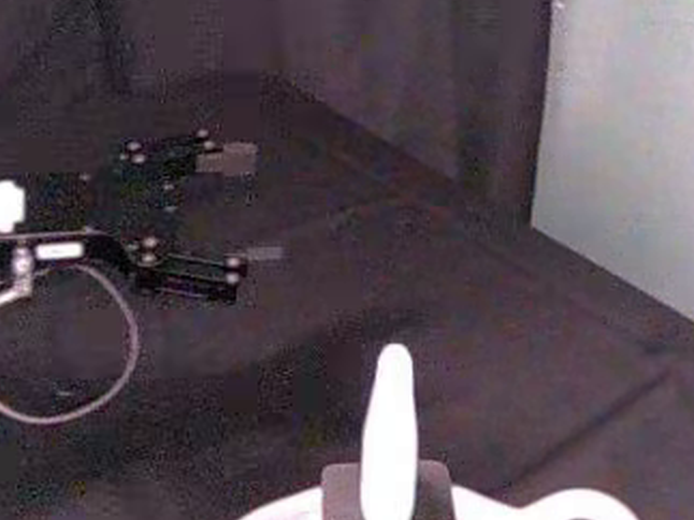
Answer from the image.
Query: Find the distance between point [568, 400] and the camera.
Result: Approximately 19.5 inches.
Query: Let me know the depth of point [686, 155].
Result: Roughly 34.5 inches from the viewpoint.
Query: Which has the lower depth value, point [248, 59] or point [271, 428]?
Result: Point [271, 428] is the nearer one.
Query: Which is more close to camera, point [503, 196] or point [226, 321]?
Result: The closer one is point [226, 321].
